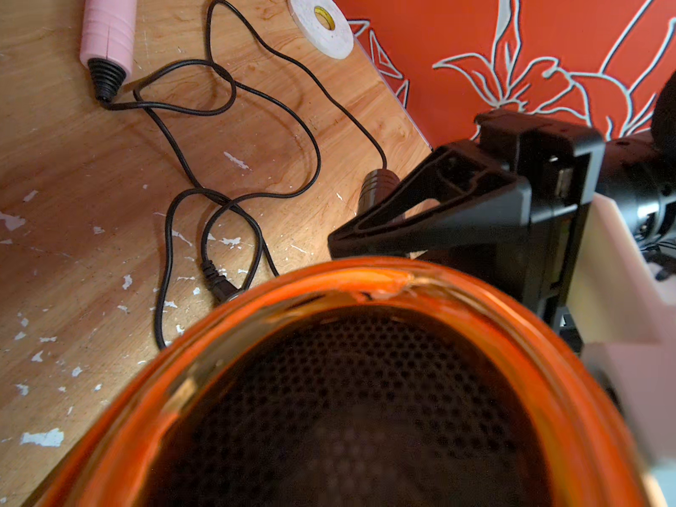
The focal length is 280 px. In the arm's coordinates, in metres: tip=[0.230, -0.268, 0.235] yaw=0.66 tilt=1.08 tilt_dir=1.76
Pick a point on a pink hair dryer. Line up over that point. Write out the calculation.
Pink hair dryer: pixel (109, 18)
Where the gripper would land: (212, 394)
Gap right in the image ≈ -0.151 m
Gap up in the image ≈ 0.280 m
Image right, in the arm's axes = (cos(yaw), sin(yaw)) = (cos(0.66), sin(0.66)) = (0.790, 0.613)
Image up, in the arm's axes = (-sin(yaw), cos(yaw)) = (-0.613, 0.790)
Move = gap right × image right + gap up × image up = -0.151 × (0.790, 0.613) + 0.280 × (-0.613, 0.790) = (-0.291, 0.129) m
Goal = tip + move = (0.230, -0.268) + (-0.291, 0.129) = (-0.061, -0.139) m
Length of the move = √((-0.291)² + 0.129²) = 0.318 m
Lined up to begin with (within 0.02 m)? 0.318 ≥ 0.02, so no
